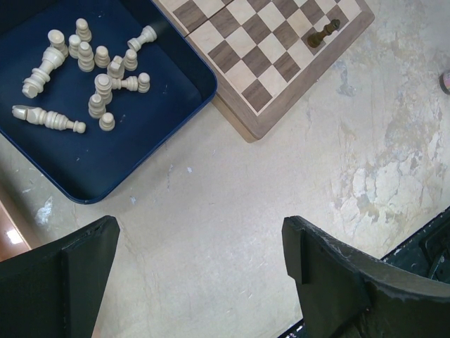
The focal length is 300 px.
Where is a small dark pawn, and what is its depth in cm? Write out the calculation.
Location: (315, 39)
Endpoints: (308, 44), (339, 23)
Span in pixels = sqrt((339 - 308)^2 + (44 - 23)^2) = 37 px
Physical span ≈ 4.6 cm
Distance from the camera = focal length * physical span / span in pixels = 300 * 4.6 / 37 = 37.3 cm
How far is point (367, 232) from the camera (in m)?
0.435
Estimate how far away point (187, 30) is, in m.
0.339
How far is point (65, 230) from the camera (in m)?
0.299
